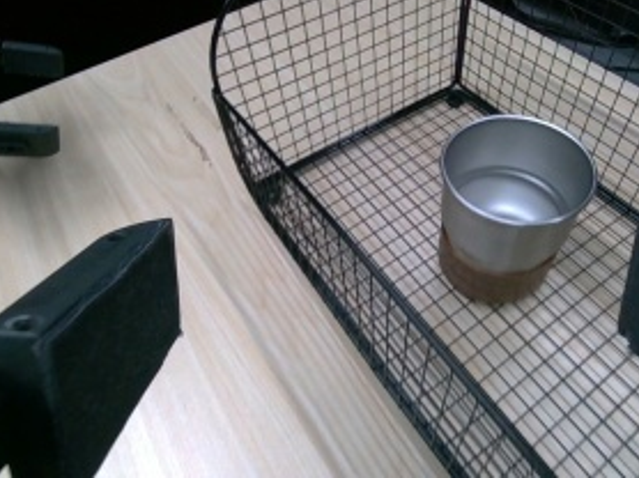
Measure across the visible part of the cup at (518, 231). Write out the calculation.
True span ≈ 10.5 cm
Endpoints: (518, 116), (518, 297)
Apparent span = 297 − 116 = 181 px
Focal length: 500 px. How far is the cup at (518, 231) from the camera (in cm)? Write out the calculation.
Distance from the camera = focal length × true span / apparent span = 500 × 10.5 / 181 = 29.0 cm
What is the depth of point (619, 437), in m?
0.25
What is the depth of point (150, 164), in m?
0.41
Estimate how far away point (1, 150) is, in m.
0.33
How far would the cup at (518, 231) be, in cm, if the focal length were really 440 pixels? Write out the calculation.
Distance from the camera = focal length × true span / apparent span = 440 × 10.5 / 181 = 25.5 cm
